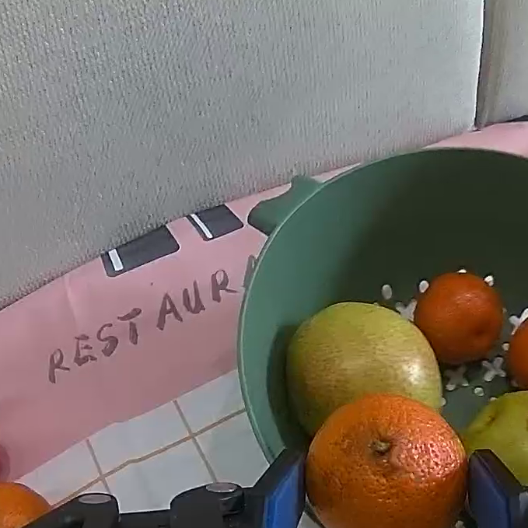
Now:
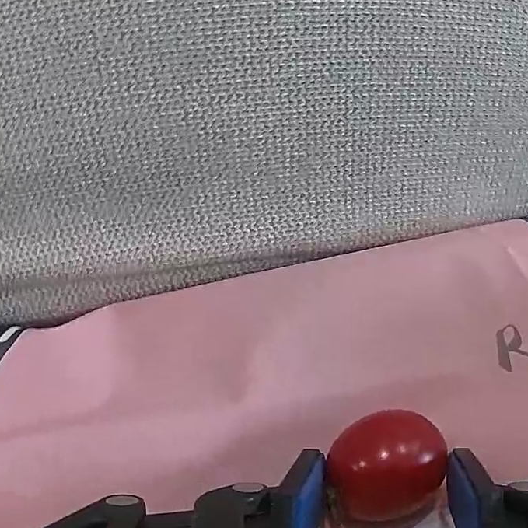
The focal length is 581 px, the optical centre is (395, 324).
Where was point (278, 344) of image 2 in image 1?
out of view
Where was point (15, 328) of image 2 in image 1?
out of view
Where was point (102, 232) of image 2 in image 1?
out of view
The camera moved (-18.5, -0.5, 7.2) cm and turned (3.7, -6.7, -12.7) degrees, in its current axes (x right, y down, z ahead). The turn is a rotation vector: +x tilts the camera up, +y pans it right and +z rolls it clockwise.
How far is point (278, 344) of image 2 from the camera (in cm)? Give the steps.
In image 1: out of view, so can't triangulate
Estimated depth ≈ 19.1 cm
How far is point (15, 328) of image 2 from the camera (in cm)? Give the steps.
In image 1: out of view, so can't triangulate
Estimated depth ≈ 19.8 cm
